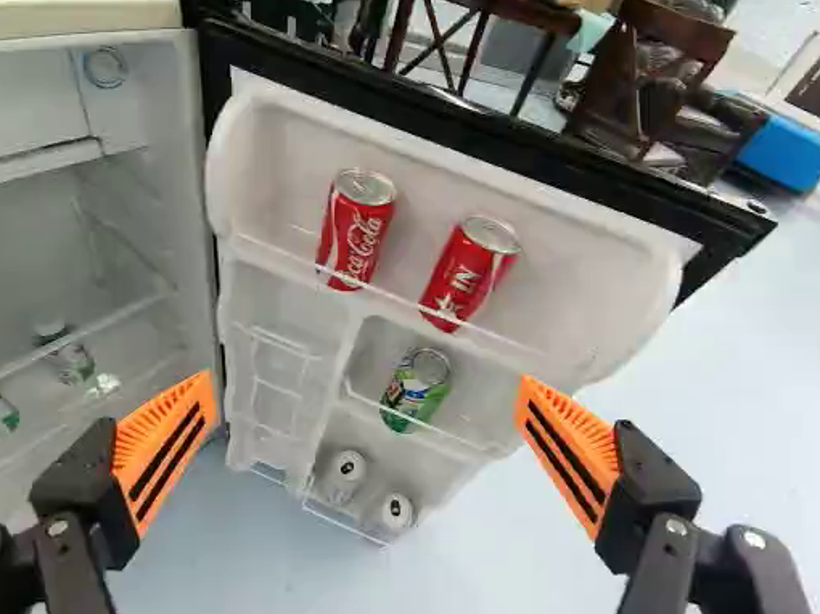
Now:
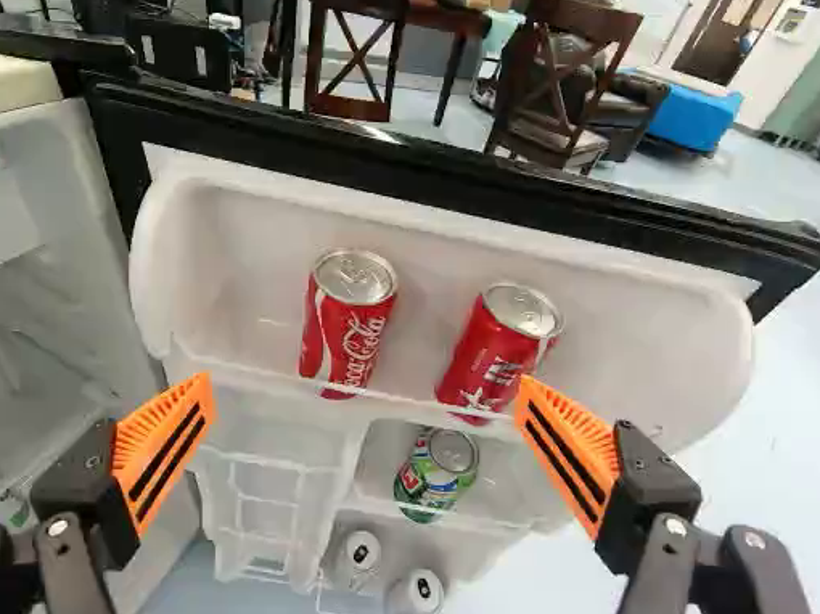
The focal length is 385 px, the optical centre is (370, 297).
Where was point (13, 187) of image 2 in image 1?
[135, 94]
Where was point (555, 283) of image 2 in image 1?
[526, 223]
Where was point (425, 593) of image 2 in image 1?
[396, 512]
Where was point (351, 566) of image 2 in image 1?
[338, 477]
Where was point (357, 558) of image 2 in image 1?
[344, 470]
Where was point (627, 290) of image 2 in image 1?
[585, 237]
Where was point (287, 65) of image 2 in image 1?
[370, 44]
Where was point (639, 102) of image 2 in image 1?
[732, 126]
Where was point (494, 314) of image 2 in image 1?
[465, 231]
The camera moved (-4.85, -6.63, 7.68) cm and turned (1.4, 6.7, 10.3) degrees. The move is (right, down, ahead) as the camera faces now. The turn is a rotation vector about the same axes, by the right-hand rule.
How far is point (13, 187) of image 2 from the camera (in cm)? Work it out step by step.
Same point in image 1: (135, 94)
Lens distortion: small
With the camera's turn undone = (135, 94) rotated by (-1.4, -6.7, -10.3) degrees = (36, 141)
Shift in y = 141 − 187 = -46 px
Pixels from centre = 141 − 297 = -156 px
Depth = (focal length × move down − pixels from centre × move ahead) ÷ shift = (385 × (-6.63) − (-156) × 7.68) ÷ (-46) = (-2552.55 − (-1198.08)) ÷ (-46) = -1354.47 ÷ (-46) = 29.4 cm
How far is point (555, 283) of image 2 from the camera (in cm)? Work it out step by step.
Same point in image 1: (526, 223)
Lens distortion: small
With the camera's turn undone = (526, 223) rotated by (-1.4, -6.7, -10.3) degrees = (461, 214)
Shift in x = 461 − 555 = -94 px
Pixels from centre = 461 − 370 = 91 px
Depth = (focal length × move right − pixels from centre × move ahead) ÷ shift = (385 × (-4.85) − 91 × 7.68) ÷ (-94) = (-1867.25 − 698.88) ÷ (-94) = -2566.13 ÷ (-94) = 27.3 cm
